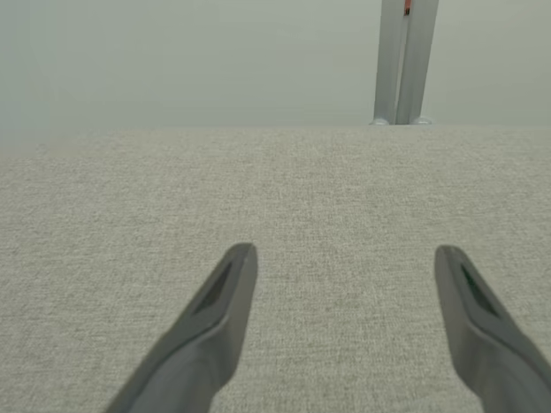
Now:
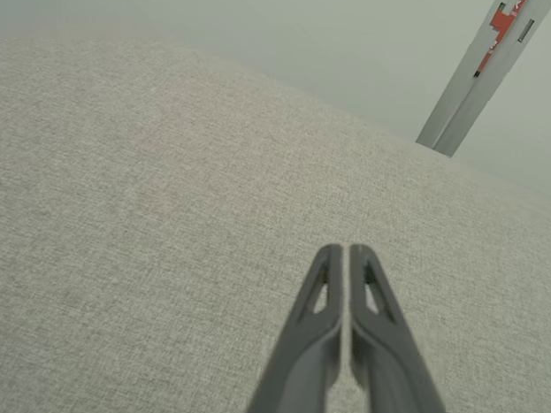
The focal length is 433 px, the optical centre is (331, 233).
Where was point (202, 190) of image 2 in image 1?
[24, 362]
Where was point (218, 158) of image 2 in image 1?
[54, 292]
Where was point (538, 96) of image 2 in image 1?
[486, 3]
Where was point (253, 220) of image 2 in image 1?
[102, 381]
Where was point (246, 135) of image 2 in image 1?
[99, 234]
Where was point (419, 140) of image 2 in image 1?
[378, 110]
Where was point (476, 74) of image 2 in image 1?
[406, 12]
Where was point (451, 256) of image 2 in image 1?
[431, 284]
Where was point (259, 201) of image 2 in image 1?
[114, 338]
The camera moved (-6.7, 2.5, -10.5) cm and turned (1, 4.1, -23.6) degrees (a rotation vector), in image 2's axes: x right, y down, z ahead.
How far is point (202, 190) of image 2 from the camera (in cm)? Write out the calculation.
Match in image 1: (24, 362)
Lens distortion: too large to triangulate
Depth ≈ 26.3 cm
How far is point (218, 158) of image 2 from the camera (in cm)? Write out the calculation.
Match in image 1: (54, 292)
Lens distortion: small
Without the rotation = (54, 292) rotated by (-1, -4.1, 23.6) degrees = (7, 174)
Shift in x = 7 - 218 = -211 px
Pixels from centre = 7 - 331 = -324 px
Depth = (focal length · move right - pixels from centre · move ahead) / shift = (433 · (-6.7) - (-324) · (-10.5)) / (-211) = (-2901.1 - 3402) / (-211) = -6303.1 / (-211) = 29.9 cm
